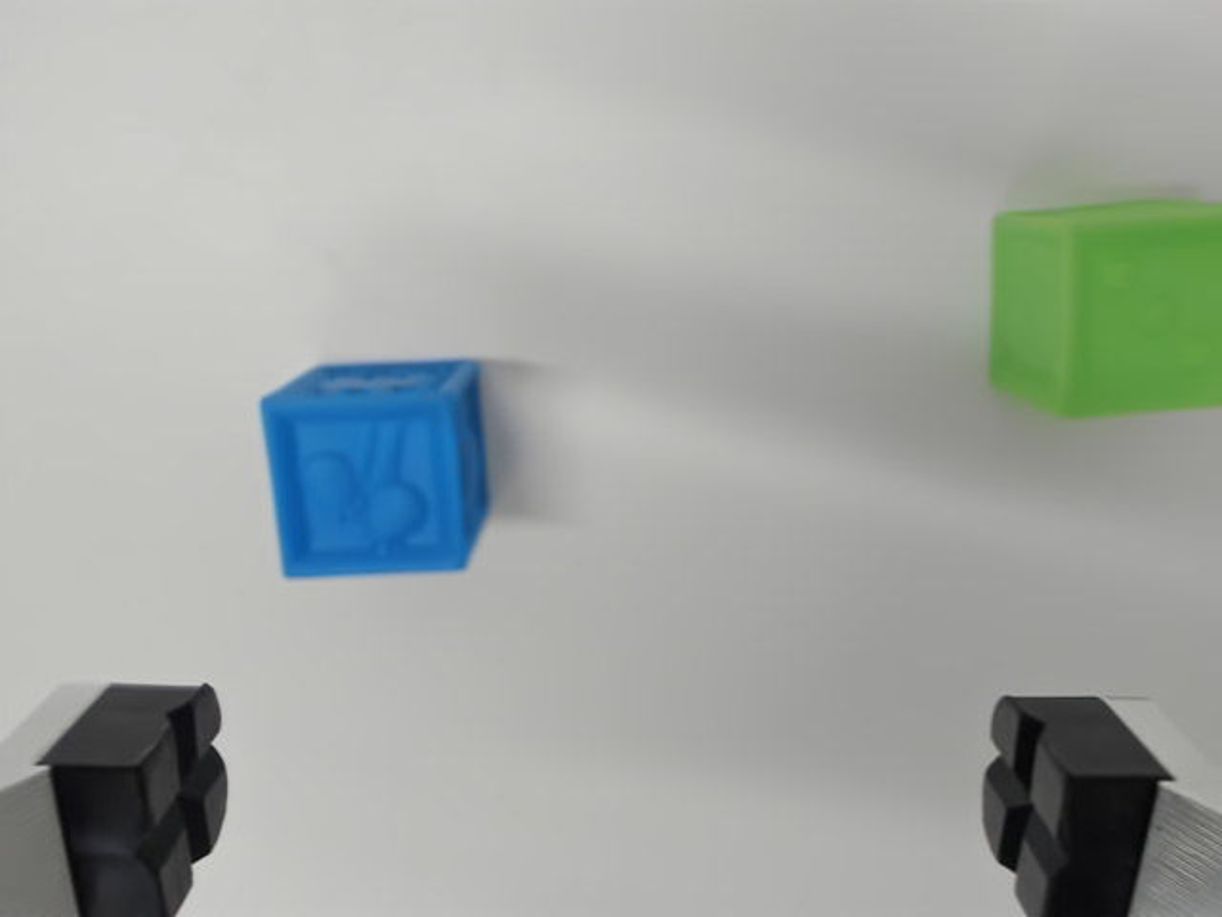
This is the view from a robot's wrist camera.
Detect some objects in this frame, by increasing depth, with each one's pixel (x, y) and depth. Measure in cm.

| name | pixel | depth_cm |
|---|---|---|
| green block | [1114, 308] | 26.0 |
| blue block | [377, 469] | 27.5 |

